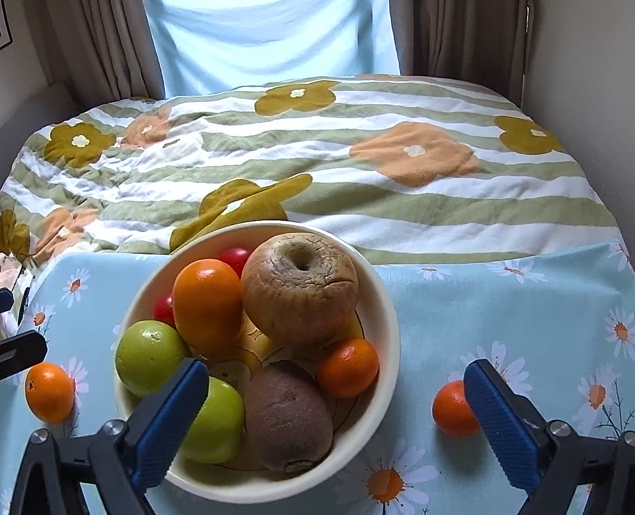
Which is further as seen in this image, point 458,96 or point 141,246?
point 458,96

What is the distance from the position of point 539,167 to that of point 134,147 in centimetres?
123.3

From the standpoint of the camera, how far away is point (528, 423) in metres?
0.062

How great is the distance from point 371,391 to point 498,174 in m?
0.594

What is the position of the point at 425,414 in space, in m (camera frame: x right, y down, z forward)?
(0.068, 0.099, 0.167)

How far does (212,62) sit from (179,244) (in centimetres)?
110.7

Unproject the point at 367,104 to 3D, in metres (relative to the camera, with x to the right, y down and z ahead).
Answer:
(0.137, -0.441, 0.799)

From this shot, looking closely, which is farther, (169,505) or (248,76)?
(248,76)

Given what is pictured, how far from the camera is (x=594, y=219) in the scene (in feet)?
1.378

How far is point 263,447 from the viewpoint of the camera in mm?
134

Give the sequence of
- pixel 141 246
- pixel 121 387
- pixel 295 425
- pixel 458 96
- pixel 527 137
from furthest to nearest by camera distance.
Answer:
pixel 458 96 → pixel 527 137 → pixel 141 246 → pixel 121 387 → pixel 295 425

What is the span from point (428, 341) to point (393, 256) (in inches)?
11.50

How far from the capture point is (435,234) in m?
0.500

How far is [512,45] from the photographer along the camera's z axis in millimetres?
813

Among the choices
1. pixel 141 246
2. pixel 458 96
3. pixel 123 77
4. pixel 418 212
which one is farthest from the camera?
pixel 123 77

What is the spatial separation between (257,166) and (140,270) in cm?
46.4

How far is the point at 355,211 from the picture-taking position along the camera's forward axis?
54.1 centimetres

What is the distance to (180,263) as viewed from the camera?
23.4cm

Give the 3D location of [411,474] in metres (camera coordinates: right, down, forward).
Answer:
(0.055, 0.130, 0.143)

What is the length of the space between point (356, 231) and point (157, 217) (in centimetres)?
45.3

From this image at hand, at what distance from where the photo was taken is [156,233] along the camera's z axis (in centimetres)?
60.3

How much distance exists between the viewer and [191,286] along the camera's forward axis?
0.175 m

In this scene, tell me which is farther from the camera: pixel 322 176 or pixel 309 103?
pixel 309 103
